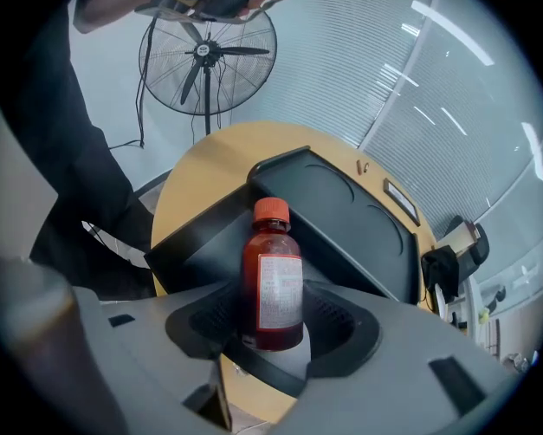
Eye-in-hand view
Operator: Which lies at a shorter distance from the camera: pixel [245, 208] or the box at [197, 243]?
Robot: The box at [197, 243].
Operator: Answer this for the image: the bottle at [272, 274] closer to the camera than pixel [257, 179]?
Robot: Yes.
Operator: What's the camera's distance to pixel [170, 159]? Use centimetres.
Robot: Around 86.7 centimetres.
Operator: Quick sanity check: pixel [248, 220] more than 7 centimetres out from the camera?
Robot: Yes.
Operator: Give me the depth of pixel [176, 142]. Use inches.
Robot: Around 31.8 inches.
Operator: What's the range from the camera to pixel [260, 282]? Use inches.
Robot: Around 2.8 inches.
